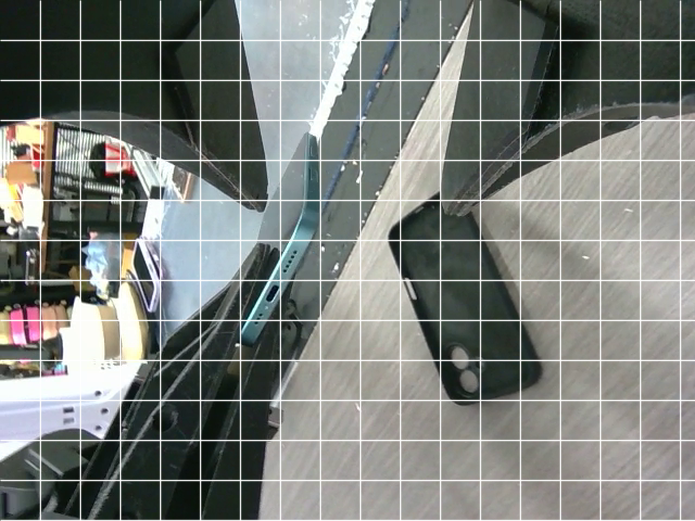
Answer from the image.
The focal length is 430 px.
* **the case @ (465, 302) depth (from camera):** 314 mm.
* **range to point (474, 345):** 310 mm.
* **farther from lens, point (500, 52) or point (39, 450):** Point (39, 450).
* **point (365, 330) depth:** 401 mm.
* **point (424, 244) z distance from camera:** 342 mm.
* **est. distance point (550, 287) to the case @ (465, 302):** 63 mm.
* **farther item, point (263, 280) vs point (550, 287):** Point (550, 287).
